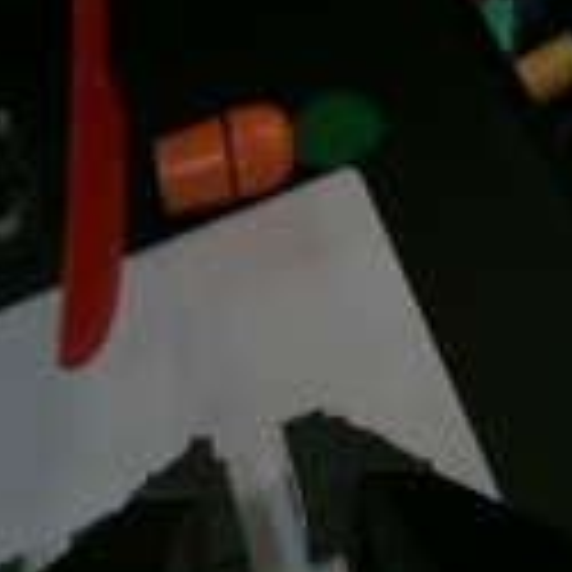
- How far away does point (391,363) sit from the point where this was shot in centimeters? No need to be exact. Leave out the unit.
= 35
- What's the distance from my viewpoint to point (345,459) in centimeters? No need to be exact. Leave out the unit.
= 13
- Camera-to-point (299,450) range in centimeters? No need to be exact. Leave out the unit.
= 29
- How far does point (496,134) lie from the point of view of this shot in centimeters? No need to be exact. Leave out the unit.
= 41
- In three-dimensional space, how far apart are point (299,450) and point (189,308) in centimeters? No need to be exact. Leave out the unit.
= 11
- Out of point (189,308) and point (61,130), which is closer in?
= point (189,308)
- Point (11,107) closer than 65 centimetres to the lens?
= Yes
- Length of the straight line joining point (11,107) and point (496,134) in centimeters? No need to be exact. Leave out the unit.
= 30
